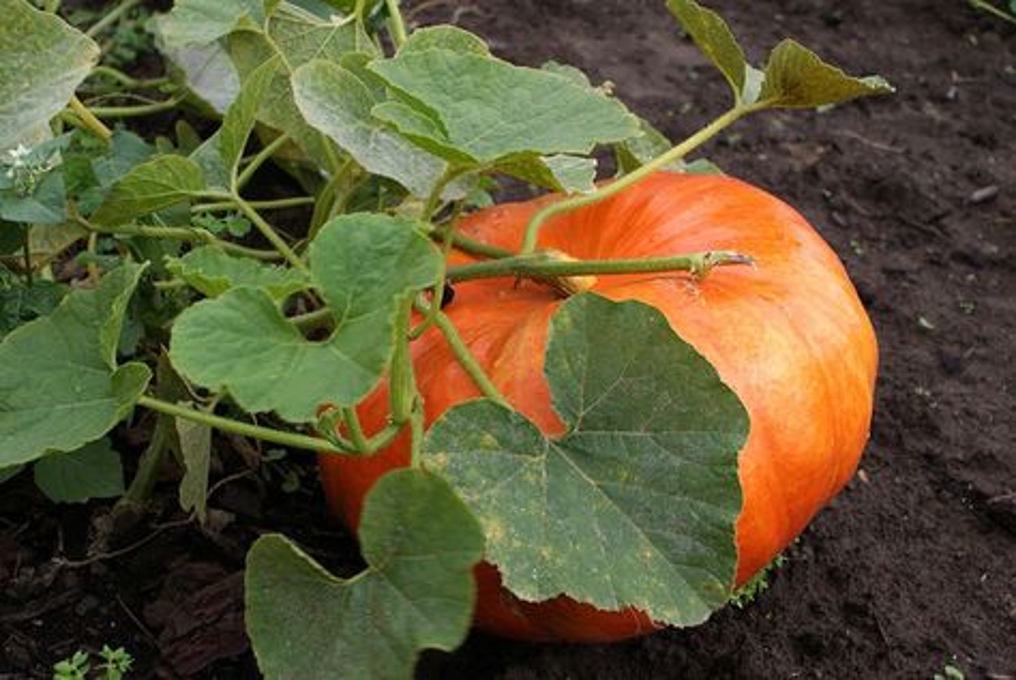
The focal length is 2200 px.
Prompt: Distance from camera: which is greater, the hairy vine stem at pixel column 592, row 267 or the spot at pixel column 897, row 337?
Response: The spot at pixel column 897, row 337 lies farther out.

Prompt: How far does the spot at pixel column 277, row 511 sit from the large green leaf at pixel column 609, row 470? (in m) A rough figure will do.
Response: The distance is about 0.4 m.

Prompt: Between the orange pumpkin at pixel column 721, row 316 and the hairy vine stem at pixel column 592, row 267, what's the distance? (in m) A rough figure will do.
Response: Around 0.1 m.

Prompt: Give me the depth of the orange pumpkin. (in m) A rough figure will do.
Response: I'd estimate 1.4 m.

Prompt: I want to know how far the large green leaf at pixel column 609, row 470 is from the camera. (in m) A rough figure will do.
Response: Depth: 1.2 m.

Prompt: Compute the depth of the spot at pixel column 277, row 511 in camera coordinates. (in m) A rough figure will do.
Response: It's roughly 1.6 m from the lens.

